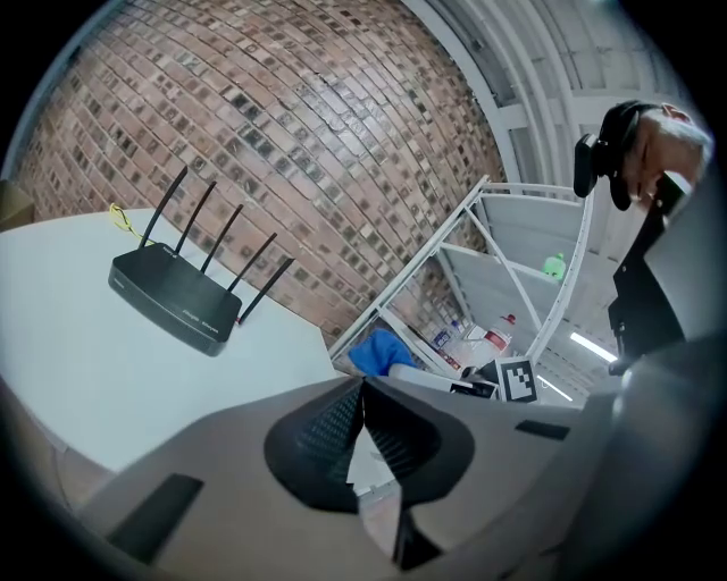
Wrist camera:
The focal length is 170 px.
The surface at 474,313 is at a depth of 1.189 metres.
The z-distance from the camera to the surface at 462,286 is 1.015 metres.
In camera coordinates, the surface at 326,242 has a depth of 0.649 metres.
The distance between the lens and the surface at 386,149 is 0.594 metres.
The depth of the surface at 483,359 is 0.593 metres.
